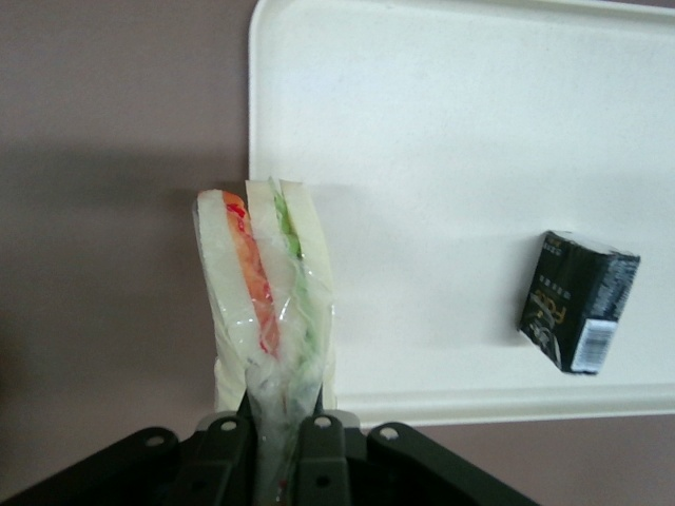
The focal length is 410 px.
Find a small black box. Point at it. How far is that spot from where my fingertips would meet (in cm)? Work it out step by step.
Where the fingertips would meet: at (309, 389), depth ≈ 16.3 cm
Small black box: at (577, 300), depth ≈ 22.6 cm
Forward = object depth − fingertip depth = 22.6 − 16.3 = 6.3 cm
Right of the fingertips ≈ 14.4 cm
Down from the fingertips ≈ -2.9 cm
Distance = √(forward² + right² + down²) = √(6.3² + 14.4² + (-2.9)²) = 16.0 cm
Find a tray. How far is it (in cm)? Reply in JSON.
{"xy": [443, 138], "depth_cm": 23.9}
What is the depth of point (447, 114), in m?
0.235
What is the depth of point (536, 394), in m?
0.304
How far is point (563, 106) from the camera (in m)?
0.242
